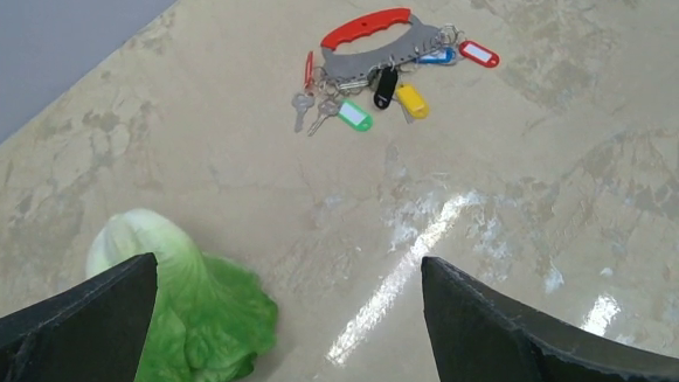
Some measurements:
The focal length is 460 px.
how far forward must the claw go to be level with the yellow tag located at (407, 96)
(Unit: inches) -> 13 inches.
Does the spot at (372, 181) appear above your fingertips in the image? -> Yes.
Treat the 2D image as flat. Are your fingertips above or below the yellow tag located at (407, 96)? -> Below.
